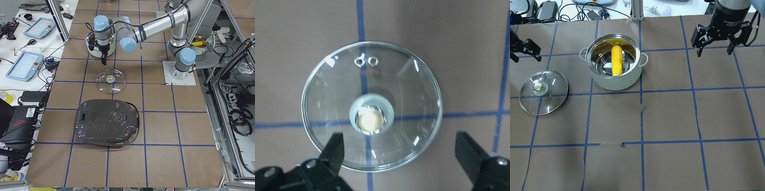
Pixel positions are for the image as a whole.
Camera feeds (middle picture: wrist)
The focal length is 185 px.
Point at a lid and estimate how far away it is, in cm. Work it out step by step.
Pixel: (386, 71)
Edge pixels: (348, 45), (395, 168)
Apparent size = √((395 − 348)² + (168 − 45)²) = 132 px
True size ≈ 21.8 cm
Distance = focal length × true size ÷ apparent size = 185 × 21.8 ÷ 132 = 30.6 cm
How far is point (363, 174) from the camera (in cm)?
31.9
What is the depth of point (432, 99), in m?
0.305
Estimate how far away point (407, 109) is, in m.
0.305
